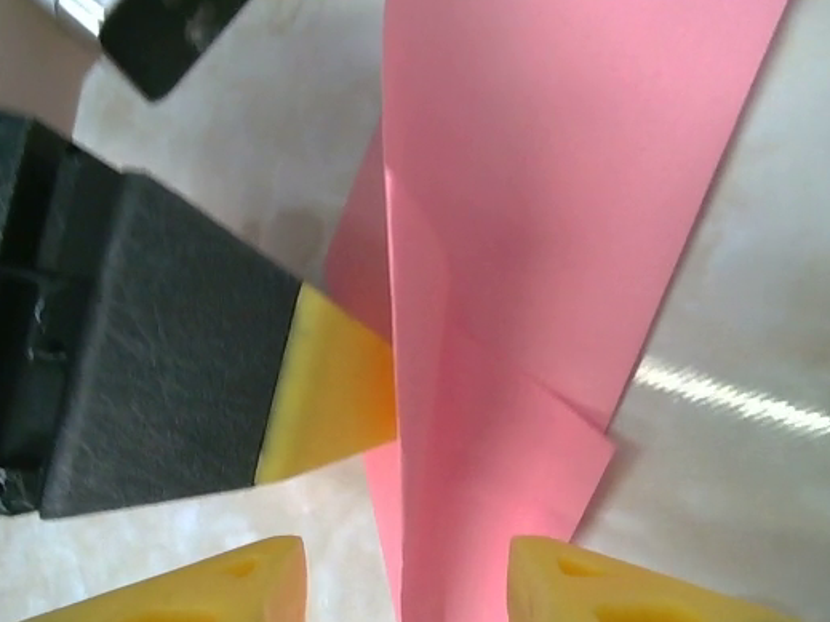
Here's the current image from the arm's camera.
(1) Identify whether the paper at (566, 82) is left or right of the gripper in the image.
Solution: right
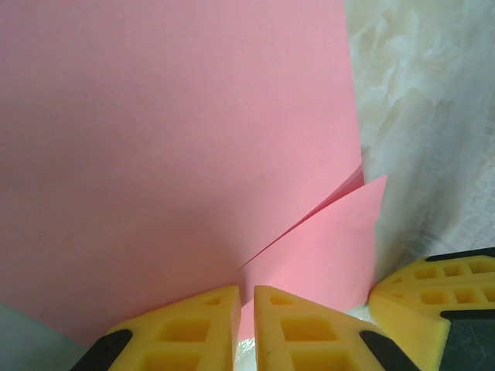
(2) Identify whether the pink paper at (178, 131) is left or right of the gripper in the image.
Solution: left
